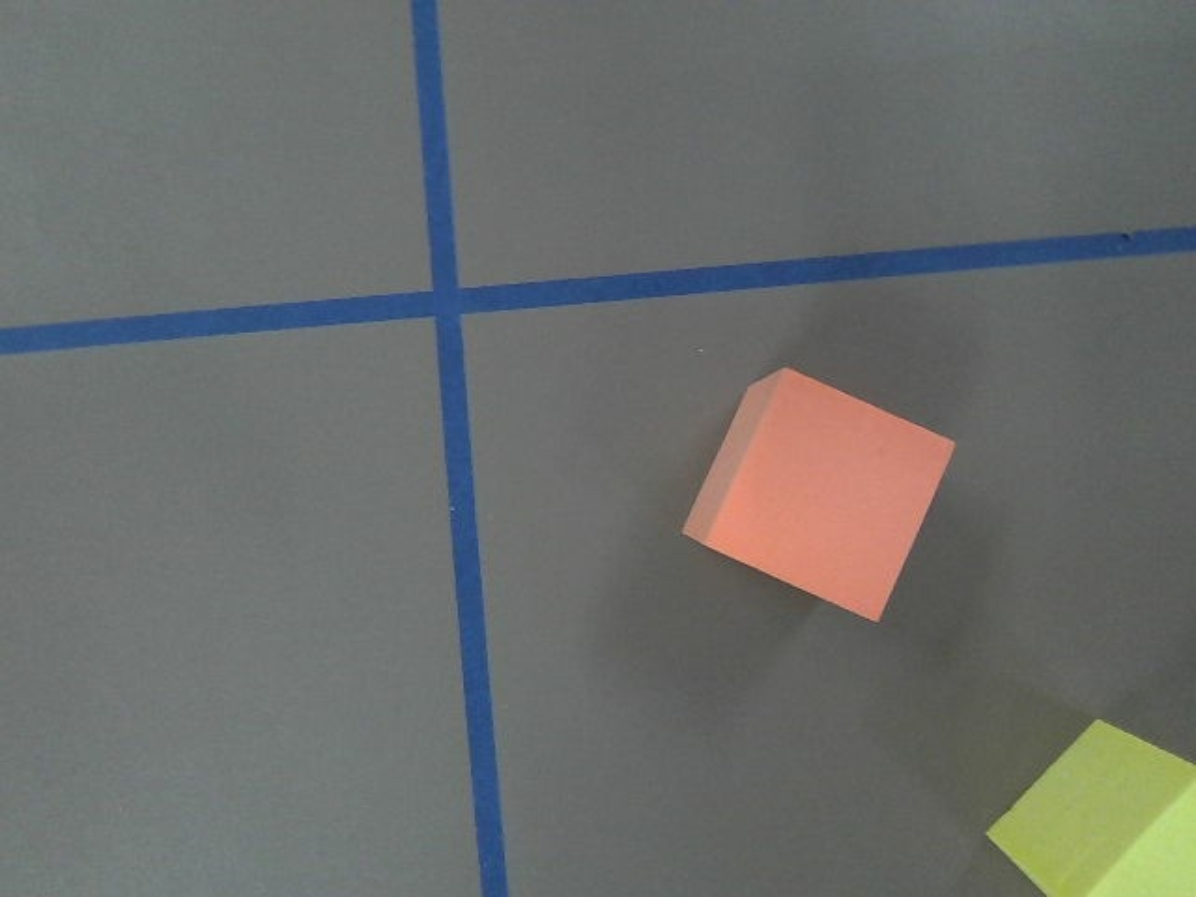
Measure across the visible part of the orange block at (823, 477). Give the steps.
True size ≈ 6.2 cm
Edges: (779, 578), (859, 399)
Apparent size = √((859 - 779)² + (578 - 399)²) = 196 px
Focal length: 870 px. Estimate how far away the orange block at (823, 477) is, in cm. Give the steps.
Depth = focal length × true size / apparent size = 870 × 6.2 / 196 = 27.5 cm
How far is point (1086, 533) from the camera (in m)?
0.336
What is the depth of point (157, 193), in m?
0.332
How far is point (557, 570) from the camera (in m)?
0.332
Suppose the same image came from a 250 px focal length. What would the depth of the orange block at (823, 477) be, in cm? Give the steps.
Depth = focal length × true size / apparent size = 250 × 6.2 / 196 = 7.9 cm
